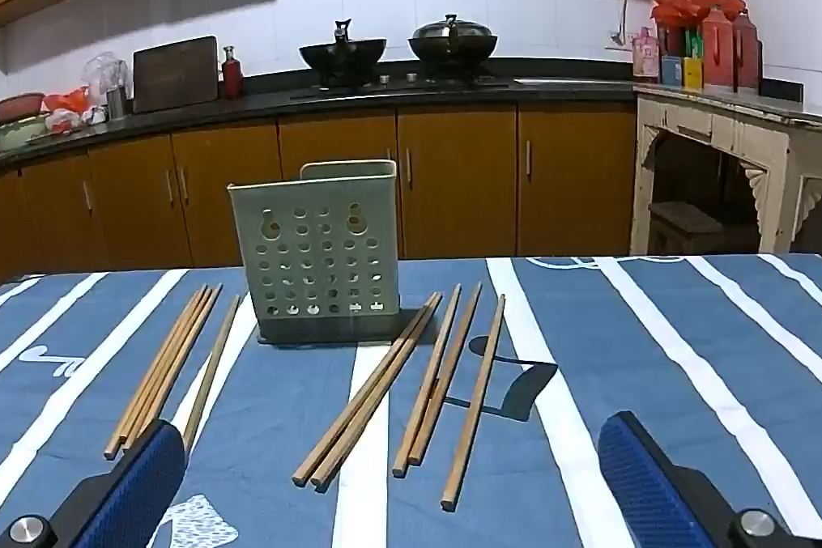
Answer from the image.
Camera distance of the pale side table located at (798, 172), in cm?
about 71.4 centimetres
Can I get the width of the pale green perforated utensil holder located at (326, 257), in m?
about 0.131 metres
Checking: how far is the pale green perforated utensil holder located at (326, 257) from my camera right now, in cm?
about 40.5 centimetres
